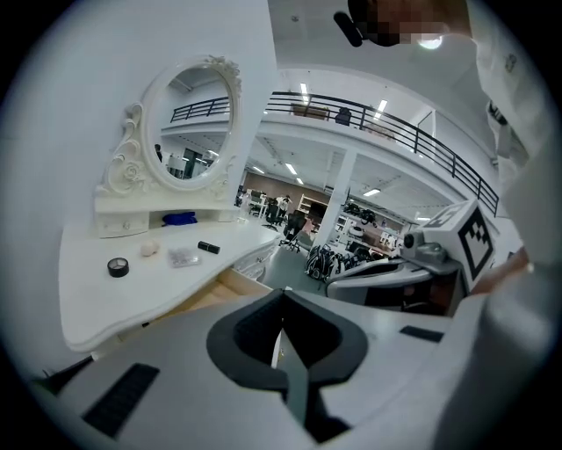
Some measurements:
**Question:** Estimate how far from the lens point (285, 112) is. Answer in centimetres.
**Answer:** About 272.3 centimetres.

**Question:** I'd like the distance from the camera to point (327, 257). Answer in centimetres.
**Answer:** Estimated at 202.0 centimetres.

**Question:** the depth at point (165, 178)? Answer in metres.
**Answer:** About 0.436 metres from the camera.

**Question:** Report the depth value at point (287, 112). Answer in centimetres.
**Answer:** Roughly 271.0 centimetres from the viewpoint.

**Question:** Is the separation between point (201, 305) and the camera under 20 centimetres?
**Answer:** No.

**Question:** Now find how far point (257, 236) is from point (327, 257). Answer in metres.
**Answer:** Around 1.647 metres.

